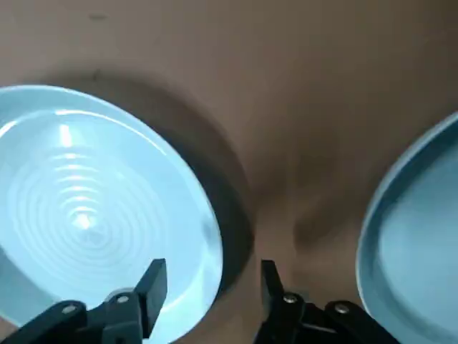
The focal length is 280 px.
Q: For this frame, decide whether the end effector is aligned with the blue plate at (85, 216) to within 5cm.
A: no
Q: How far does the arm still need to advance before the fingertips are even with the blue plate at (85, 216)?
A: about 0.029m
